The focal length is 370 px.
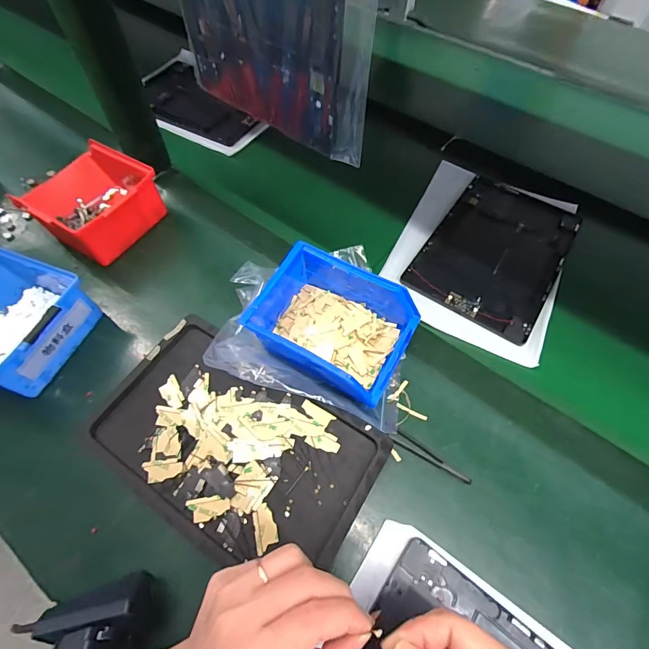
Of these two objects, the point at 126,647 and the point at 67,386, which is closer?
the point at 126,647

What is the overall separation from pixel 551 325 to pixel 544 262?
0.287 ft

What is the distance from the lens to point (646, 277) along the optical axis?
584mm

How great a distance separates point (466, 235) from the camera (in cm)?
48.7

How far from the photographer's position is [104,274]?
464 millimetres

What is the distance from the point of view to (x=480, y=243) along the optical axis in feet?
1.576

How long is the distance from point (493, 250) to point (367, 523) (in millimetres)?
360

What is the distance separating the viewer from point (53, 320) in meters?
0.361

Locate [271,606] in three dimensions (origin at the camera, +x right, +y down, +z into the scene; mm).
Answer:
(-29, 151, 197)

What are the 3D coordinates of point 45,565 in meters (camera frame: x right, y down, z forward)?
(-0.229, 0.198, 0.300)

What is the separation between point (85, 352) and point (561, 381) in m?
0.545

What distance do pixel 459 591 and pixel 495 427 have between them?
141mm

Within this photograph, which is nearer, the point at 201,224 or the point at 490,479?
the point at 490,479

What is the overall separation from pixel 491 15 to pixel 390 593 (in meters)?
1.351

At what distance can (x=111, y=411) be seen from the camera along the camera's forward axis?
356 mm

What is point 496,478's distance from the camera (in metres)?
0.330

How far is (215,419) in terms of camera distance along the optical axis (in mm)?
340

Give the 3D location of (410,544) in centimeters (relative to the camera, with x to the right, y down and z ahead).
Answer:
(7.1, 18.2, 30.3)

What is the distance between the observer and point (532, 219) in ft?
1.672

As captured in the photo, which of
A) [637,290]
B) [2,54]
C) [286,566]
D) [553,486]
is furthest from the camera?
[2,54]

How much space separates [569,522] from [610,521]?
0.036m

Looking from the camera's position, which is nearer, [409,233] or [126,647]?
[126,647]

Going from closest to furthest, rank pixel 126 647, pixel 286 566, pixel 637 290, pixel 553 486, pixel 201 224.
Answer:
1. pixel 286 566
2. pixel 126 647
3. pixel 553 486
4. pixel 201 224
5. pixel 637 290
